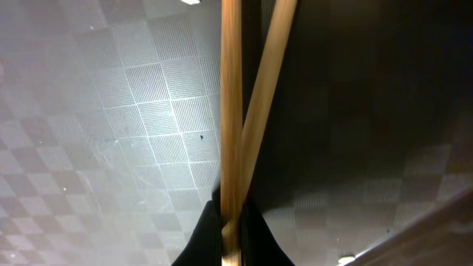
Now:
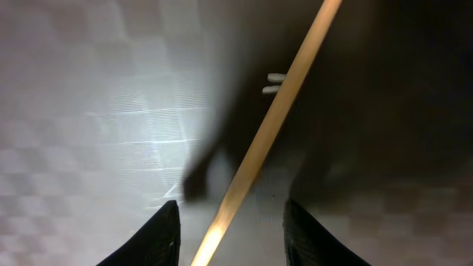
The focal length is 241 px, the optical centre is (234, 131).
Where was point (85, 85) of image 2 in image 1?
out of view
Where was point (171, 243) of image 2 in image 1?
on the gripper
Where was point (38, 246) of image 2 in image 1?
out of view
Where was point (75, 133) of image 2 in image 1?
out of view
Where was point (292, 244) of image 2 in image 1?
on the gripper
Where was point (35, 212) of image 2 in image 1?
out of view
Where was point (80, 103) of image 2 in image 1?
out of view
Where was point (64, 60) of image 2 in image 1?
out of view
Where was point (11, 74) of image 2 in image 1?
out of view
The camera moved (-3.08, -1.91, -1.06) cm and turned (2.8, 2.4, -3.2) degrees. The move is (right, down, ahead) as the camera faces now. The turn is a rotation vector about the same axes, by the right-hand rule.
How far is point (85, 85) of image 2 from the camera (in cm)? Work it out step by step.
Match in image 1: out of view, so can't triangulate
Depth ≈ 8.2 cm
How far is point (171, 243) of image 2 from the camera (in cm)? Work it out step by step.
Match in image 1: it moves with the camera, so can't triangulate
Depth ≈ 7.1 cm
